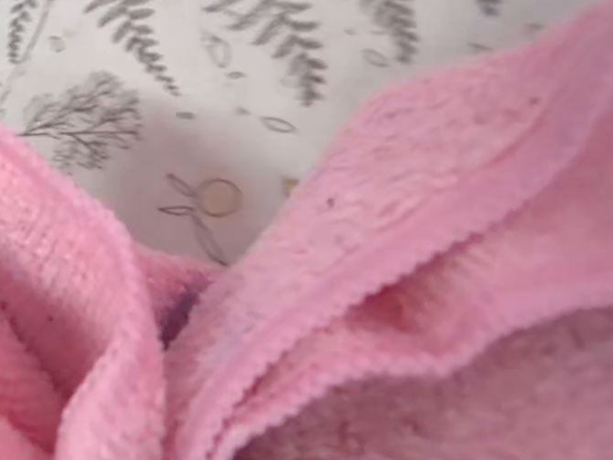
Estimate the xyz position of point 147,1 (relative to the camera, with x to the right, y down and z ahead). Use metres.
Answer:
(-0.040, -0.055, 0.156)

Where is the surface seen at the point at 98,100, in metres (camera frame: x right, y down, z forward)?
(-0.050, -0.030, 0.145)

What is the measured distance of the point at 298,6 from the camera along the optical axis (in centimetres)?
15.7

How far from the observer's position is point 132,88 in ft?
0.48

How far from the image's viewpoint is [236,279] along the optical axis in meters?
0.10

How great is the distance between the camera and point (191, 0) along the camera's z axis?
15.7 cm

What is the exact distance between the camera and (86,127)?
0.463 ft

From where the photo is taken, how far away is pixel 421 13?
0.15 m

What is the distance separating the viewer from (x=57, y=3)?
15.6 cm

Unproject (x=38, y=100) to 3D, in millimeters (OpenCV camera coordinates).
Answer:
(-66, -31, 144)

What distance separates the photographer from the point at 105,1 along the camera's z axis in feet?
0.51

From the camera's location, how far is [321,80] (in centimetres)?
15.0
